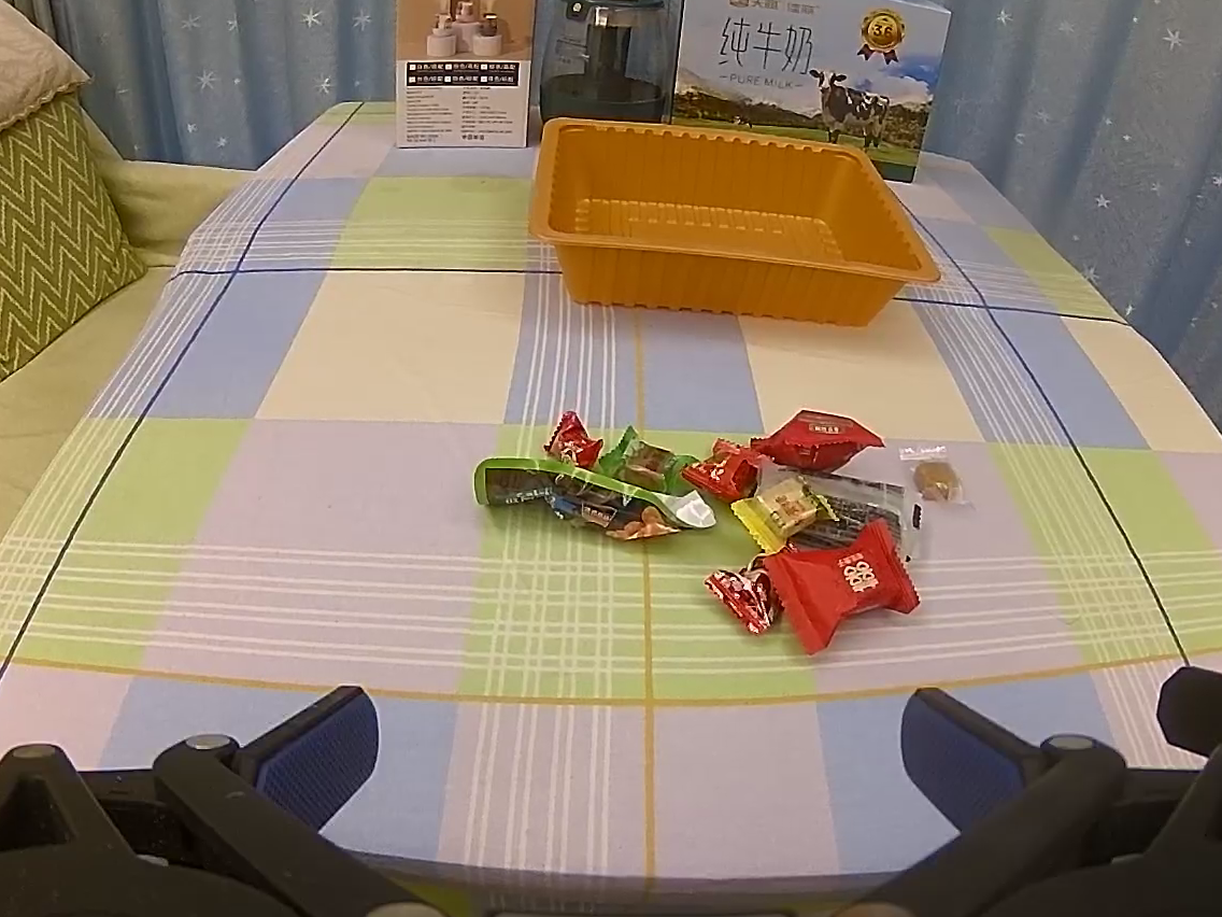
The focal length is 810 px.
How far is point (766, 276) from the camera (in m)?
0.510
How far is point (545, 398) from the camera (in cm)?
46.3
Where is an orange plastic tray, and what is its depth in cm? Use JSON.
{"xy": [652, 213], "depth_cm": 64.1}
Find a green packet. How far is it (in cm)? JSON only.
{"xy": [502, 481], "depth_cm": 36.7}
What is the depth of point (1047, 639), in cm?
36.5
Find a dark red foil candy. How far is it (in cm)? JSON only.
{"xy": [820, 588], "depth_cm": 34.7}
